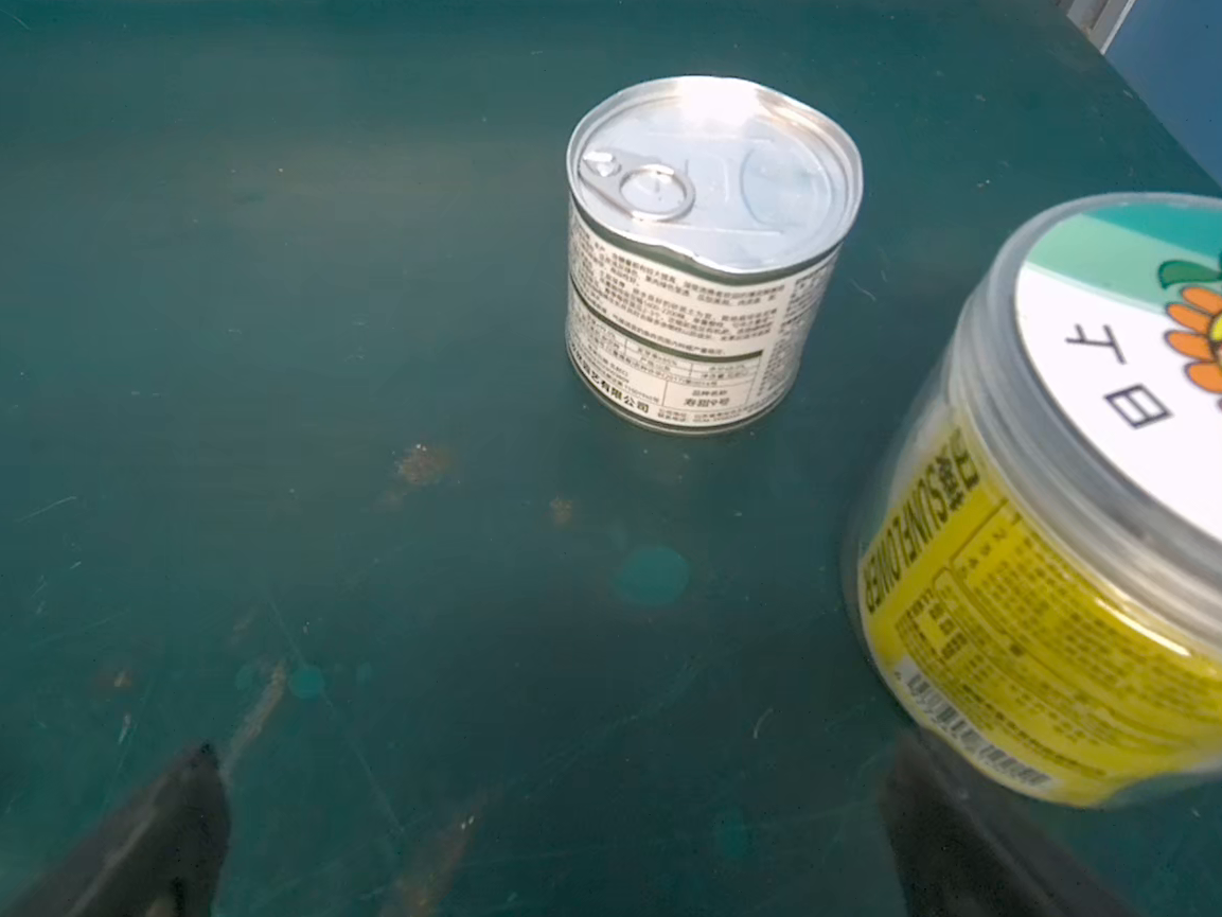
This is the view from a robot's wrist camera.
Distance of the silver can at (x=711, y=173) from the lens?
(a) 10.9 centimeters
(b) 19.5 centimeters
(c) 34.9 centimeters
b

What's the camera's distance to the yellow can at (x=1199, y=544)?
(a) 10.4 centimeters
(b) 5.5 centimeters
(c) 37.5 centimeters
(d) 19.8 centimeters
a

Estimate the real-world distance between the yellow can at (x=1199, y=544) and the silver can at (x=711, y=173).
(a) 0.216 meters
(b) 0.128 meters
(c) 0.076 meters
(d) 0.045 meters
b

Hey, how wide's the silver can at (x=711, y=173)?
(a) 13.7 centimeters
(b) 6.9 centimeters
b

